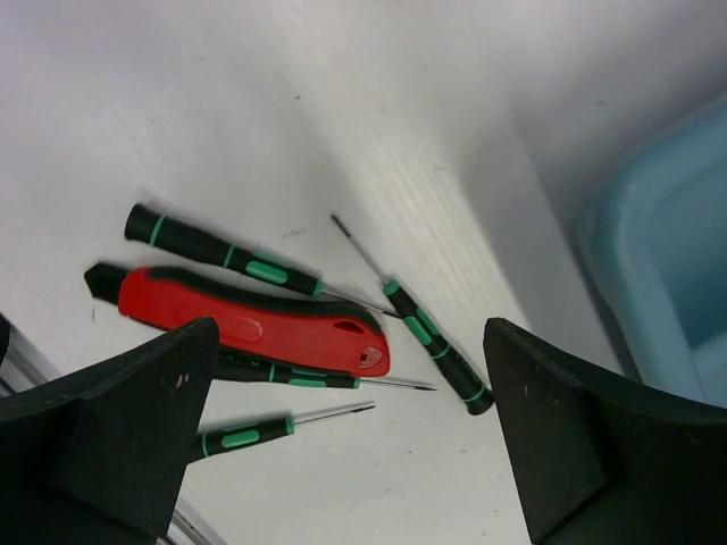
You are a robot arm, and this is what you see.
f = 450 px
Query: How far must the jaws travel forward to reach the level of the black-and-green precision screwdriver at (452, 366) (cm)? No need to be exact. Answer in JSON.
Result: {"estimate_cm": 4}
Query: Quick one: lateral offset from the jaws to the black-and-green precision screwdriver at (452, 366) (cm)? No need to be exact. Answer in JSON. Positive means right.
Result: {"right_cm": 6}
